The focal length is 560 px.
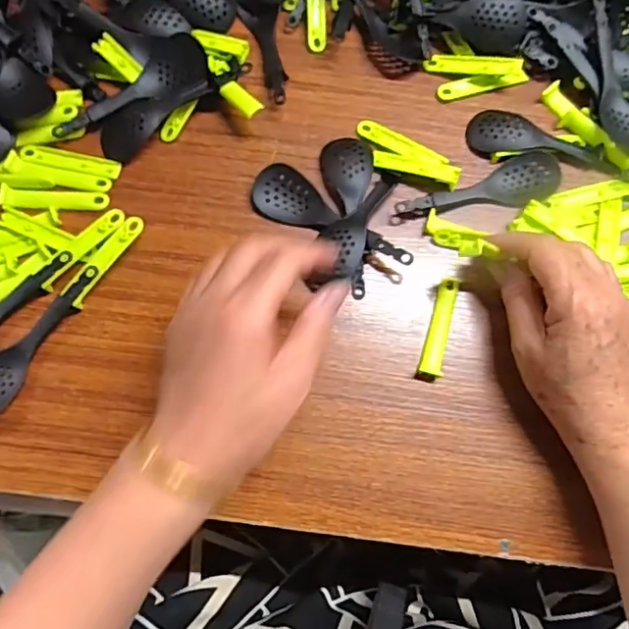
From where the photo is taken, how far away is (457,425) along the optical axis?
390 mm

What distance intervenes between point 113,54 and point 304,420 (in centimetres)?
32.2

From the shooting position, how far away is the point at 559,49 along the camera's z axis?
1.460ft

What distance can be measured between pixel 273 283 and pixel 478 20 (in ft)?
0.992

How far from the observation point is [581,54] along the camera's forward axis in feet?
1.441

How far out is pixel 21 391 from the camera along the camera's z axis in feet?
1.274

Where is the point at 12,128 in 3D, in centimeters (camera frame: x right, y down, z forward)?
(-23.3, -14.4, 43.5)

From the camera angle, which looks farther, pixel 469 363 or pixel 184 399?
pixel 469 363

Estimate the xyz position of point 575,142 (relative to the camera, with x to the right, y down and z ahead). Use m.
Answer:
(0.208, -0.137, 0.445)

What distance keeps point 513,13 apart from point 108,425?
1.429 ft

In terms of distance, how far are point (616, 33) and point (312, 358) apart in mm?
366

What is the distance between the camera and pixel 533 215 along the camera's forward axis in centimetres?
42.0

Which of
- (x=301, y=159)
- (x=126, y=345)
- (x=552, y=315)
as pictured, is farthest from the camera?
(x=301, y=159)

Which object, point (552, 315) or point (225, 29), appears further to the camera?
point (225, 29)

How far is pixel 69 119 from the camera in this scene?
0.437 metres

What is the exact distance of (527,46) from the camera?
450 millimetres

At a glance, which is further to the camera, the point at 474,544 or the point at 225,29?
the point at 225,29

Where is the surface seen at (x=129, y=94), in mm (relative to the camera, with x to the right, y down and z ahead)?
(-146, -173, 443)

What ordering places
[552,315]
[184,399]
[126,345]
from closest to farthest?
[184,399]
[552,315]
[126,345]

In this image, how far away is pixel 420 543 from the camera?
1.212 feet

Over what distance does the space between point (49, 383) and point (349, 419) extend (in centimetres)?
21.0

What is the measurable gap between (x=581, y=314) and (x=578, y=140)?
0.185 metres

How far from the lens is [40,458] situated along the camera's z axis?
377 millimetres
